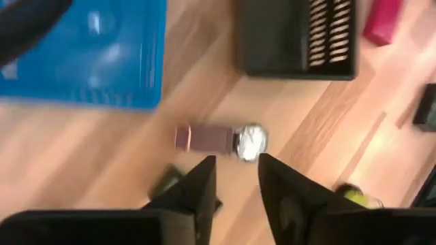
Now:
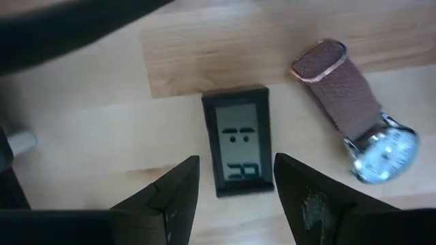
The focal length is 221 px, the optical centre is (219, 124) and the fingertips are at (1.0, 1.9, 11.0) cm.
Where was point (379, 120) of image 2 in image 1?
[233, 130]
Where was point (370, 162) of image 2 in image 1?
[246, 149]
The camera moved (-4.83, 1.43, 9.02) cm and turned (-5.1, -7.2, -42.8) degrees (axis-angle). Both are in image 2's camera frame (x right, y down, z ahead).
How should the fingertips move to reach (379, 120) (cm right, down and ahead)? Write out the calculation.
In image 1: (233, 130)
Lens distortion: small
With the camera's turn undone = (233, 130) rotated by (5.1, 7.2, 42.8) degrees = (258, 130)
Parallax in x = 258 - 379 = -121 px
Pixels from centre = 258 - 219 = 39 px
Depth = (focal length * move right - pixels from centre * move ahead) / parallax = (221 * (-4.83) - 39 * 9.02) / (-121) = (-1067.43 - 351.78) / (-121) = -1419.21 / (-121) = 11.7 cm
Right of the camera = (x - centre x) * depth / focal length = (379 - 219) * 11.7 / 221 = 8.5 cm
Down from the camera = (y - centre y) * depth / focal length = (120 - 124) * 11.7 / 221 = -0.2 cm
From the fingertips = (right, down, depth) - fingertips = (8.5, -0.2, 11.7) - (1.0, 1.9, 11.0) = (7.5, -2.1, 0.7) cm
If I closed now, would that point be between the fingertips? no
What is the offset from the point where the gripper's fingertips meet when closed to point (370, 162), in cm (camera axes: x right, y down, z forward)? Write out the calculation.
In image 1: (246, 149)
Lens distortion: small
With the camera's turn undone = (246, 149) rotated by (5.1, 7.2, 42.8) degrees = (254, 153)
Parallax in x = 254 - 370 = -116 px
Pixels from centre = 254 - 219 = 35 px
Depth = (focal length * move right - pixels from centre * move ahead) / parallax = (221 * (-4.83) - 35 * 9.02) / (-116) = (-1067.43 - 315.7) / (-116) = -1383.13 / (-116) = 11.9 cm
Right of the camera = (x - centre x) * depth / focal length = (370 - 219) * 11.9 / 221 = 8.1 cm
Down from the camera = (y - centre y) * depth / focal length = (162 - 124) * 11.9 / 221 = 2.0 cm
From the fingertips = (right, down, depth) - fingertips = (8.1, 2.0, 11.9) - (1.0, 1.9, 11.0) = (7.1, 0.1, 0.9) cm
If I closed now, would that point be between the fingertips? no
